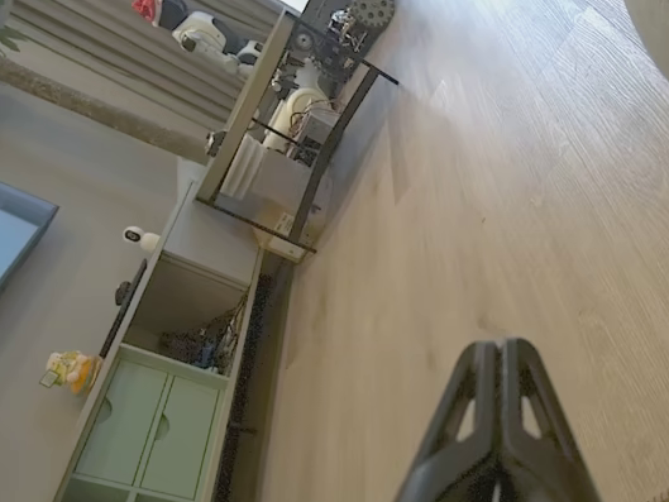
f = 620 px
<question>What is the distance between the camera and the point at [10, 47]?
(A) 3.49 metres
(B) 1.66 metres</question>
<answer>(A)</answer>
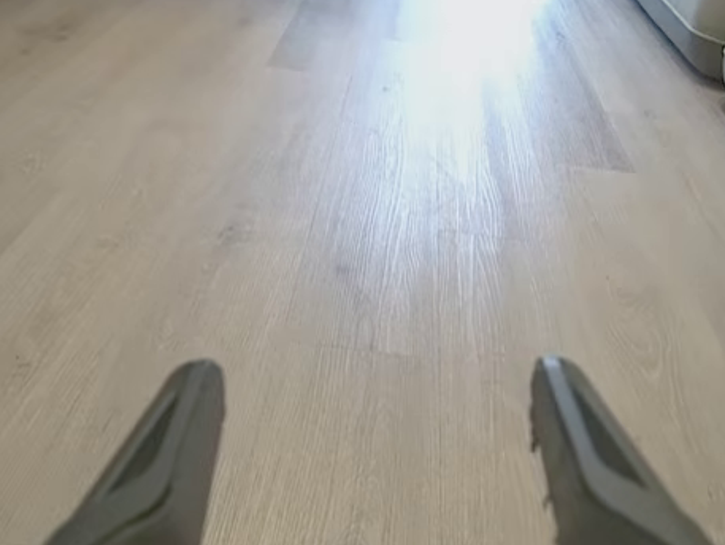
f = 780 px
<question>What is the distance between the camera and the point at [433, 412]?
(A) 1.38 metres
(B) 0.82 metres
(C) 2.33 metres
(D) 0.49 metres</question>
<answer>(B)</answer>
